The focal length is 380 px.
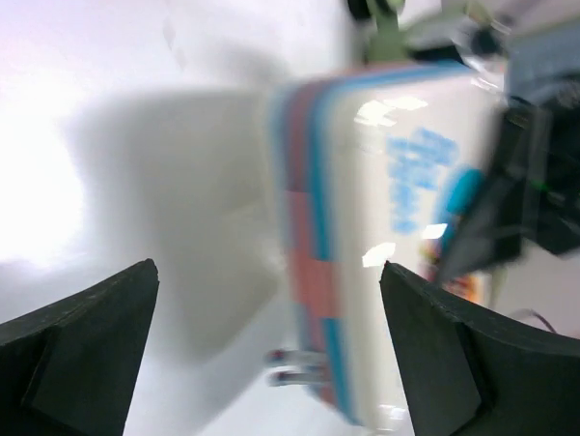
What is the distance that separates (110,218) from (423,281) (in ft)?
0.54

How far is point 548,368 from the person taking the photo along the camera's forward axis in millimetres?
55

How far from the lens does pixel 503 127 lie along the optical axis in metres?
0.24

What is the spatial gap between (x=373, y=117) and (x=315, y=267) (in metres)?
0.08

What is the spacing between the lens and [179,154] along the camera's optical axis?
24.3 cm

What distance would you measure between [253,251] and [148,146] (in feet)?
0.39

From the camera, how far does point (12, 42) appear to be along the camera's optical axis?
167mm

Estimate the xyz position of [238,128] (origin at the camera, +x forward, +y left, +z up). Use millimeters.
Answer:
(289, 39, 68)

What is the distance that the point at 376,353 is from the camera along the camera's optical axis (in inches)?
7.57

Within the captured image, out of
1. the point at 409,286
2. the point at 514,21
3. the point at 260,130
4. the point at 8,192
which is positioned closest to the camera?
the point at 409,286

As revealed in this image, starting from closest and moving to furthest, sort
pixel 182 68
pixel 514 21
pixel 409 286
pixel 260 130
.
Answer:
pixel 409 286 < pixel 182 68 < pixel 260 130 < pixel 514 21

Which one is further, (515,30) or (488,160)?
(515,30)

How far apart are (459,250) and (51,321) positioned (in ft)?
0.71

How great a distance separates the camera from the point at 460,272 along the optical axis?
23.6 centimetres

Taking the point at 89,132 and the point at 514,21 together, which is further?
the point at 514,21

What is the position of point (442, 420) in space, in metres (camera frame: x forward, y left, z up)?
(0.092, -0.037, -0.050)

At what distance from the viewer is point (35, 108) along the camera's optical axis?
0.572 ft

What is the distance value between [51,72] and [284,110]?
0.11 metres

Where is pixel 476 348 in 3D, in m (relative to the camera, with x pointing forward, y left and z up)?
(0.076, -0.038, -0.026)

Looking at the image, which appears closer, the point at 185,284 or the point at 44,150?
the point at 44,150

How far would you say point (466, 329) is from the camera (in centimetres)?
8.0

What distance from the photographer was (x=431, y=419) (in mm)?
98

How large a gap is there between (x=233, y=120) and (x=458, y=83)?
155 mm
